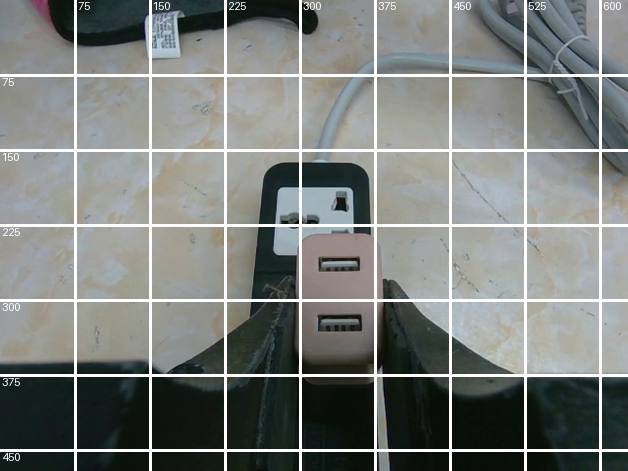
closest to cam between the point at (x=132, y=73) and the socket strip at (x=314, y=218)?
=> The nearer one is the socket strip at (x=314, y=218).
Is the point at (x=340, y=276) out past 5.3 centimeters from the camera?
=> Yes.
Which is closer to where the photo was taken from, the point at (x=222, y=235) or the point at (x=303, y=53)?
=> The point at (x=222, y=235), by the look of it.
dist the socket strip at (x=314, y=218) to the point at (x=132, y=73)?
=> Straight line: 17.4 centimeters.
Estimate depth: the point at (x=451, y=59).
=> Maybe 26.3 centimeters.
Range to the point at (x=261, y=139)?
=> It's 24.5 centimeters away.
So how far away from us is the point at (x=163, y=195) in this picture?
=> It's roughly 23.1 centimeters from the lens.
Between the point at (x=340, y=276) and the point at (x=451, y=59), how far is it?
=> That's roughly 20.3 centimeters.
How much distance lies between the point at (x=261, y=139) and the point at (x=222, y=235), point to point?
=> About 6.3 centimeters apart.
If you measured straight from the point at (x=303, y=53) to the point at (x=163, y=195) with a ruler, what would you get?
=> Looks like 13.0 centimeters.
